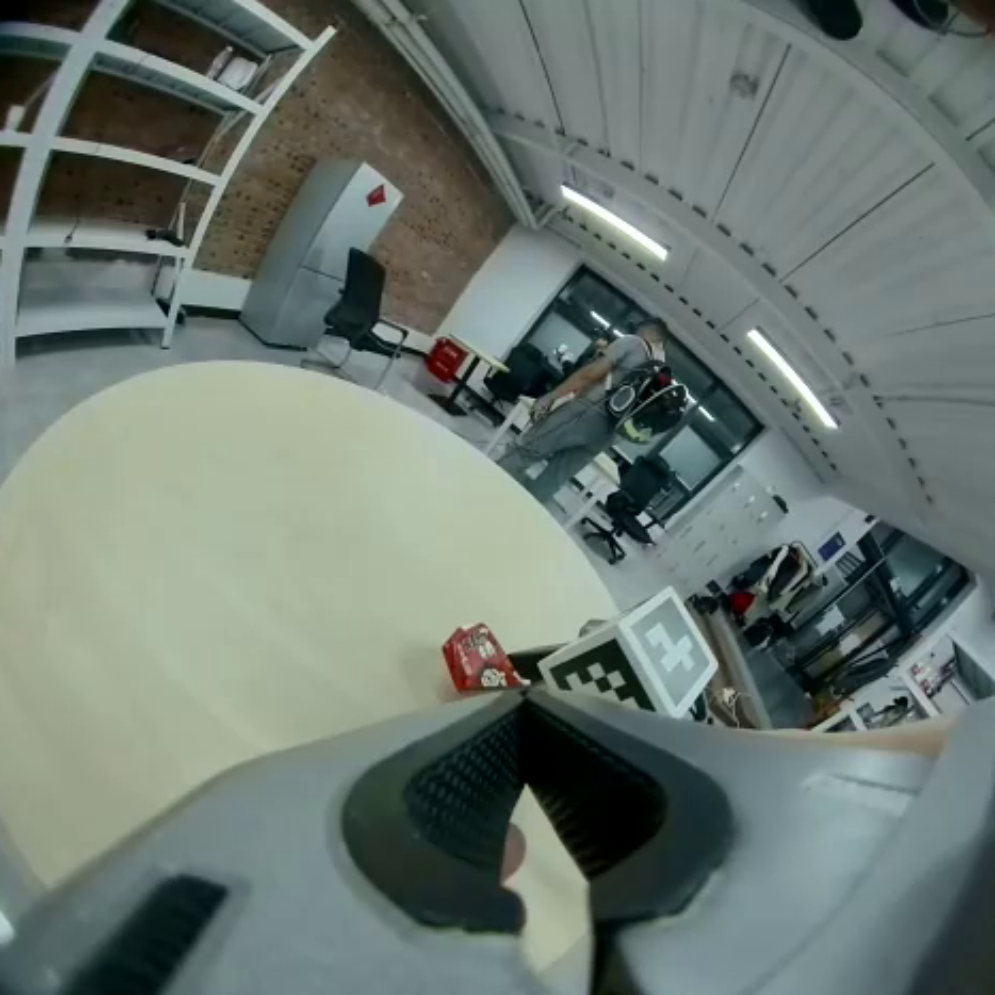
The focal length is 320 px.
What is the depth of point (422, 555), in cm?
44.9
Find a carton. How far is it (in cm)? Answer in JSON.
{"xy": [480, 659], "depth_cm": 31.5}
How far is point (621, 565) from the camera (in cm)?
338.7
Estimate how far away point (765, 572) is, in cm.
386.8
